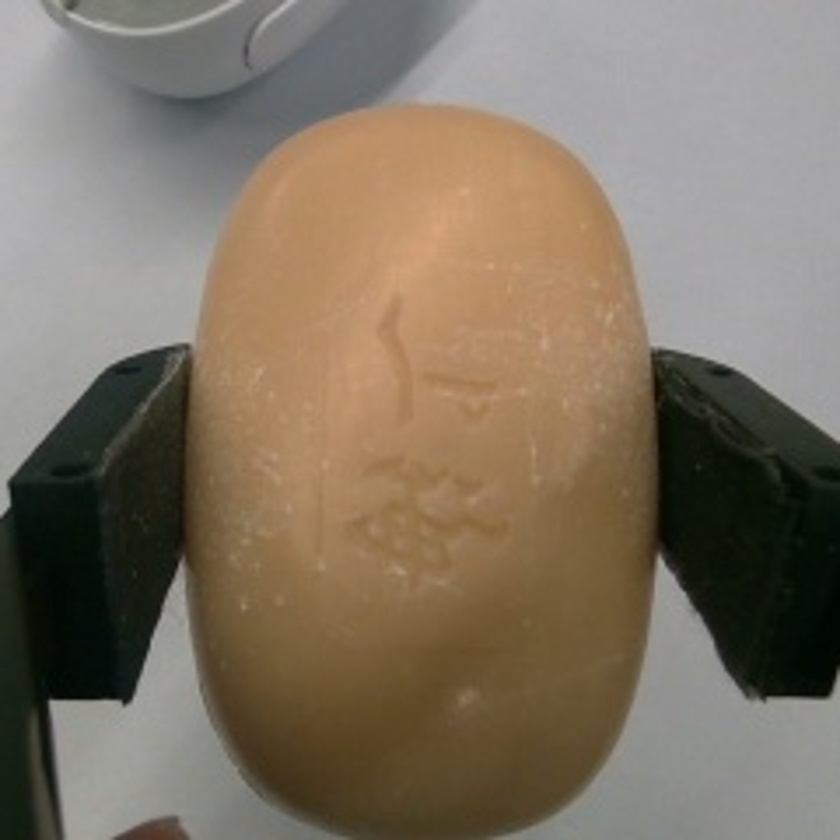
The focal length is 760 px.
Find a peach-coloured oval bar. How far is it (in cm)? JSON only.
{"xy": [421, 425], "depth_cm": 8.5}
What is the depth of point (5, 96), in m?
0.235
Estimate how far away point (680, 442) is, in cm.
9.4
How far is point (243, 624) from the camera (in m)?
0.086
